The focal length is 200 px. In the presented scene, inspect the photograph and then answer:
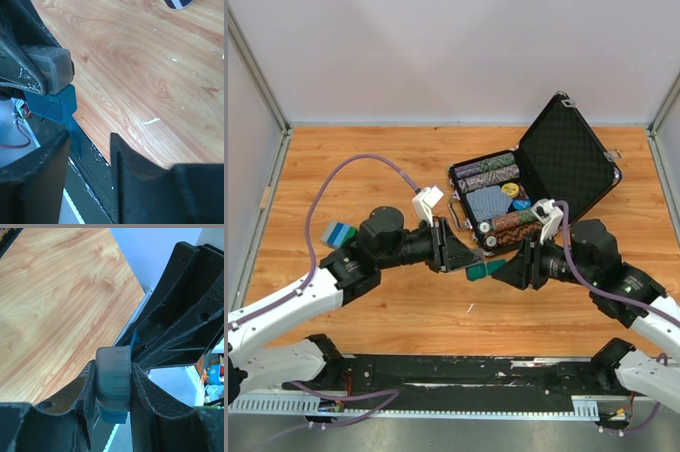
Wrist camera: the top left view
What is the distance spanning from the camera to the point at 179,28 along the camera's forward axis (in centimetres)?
33.3

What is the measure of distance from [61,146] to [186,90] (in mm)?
248

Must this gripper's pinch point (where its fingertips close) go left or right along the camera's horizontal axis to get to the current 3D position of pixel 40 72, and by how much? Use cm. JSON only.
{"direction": "left", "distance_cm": 3.0}

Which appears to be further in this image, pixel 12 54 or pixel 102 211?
pixel 102 211

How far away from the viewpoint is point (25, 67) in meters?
0.126

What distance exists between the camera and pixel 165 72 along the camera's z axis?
13.20 inches

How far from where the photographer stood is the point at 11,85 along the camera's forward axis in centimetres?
14.3

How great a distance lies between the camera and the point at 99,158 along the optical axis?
38.5 cm

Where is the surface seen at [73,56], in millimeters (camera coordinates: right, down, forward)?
(-91, -131, 466)

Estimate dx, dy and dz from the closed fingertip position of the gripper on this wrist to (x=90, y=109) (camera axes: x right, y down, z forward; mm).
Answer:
(-27, -22, 265)

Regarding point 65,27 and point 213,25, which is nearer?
point 213,25

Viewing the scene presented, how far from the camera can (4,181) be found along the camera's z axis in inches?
1.91

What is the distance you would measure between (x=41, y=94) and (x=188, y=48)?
0.264 meters

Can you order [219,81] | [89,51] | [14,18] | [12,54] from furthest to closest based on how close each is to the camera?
[89,51] > [219,81] > [14,18] > [12,54]

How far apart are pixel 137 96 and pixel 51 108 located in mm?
227

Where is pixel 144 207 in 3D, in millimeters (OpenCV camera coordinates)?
(8, 25, 53)

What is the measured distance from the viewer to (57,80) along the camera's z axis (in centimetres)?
13.2

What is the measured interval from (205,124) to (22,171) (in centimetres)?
27.5

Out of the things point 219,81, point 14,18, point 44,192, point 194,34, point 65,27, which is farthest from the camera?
point 65,27

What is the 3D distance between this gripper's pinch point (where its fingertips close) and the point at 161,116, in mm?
205

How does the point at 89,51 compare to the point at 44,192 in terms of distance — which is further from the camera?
the point at 89,51

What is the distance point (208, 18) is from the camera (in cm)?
30.9

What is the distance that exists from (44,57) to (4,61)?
3.2cm

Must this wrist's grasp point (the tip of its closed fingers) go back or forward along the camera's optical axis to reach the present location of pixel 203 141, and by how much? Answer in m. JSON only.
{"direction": "forward", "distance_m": 0.142}

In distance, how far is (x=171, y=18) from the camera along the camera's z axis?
1.124 feet

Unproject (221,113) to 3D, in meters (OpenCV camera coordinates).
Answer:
(0.148, 0.002, 0.284)
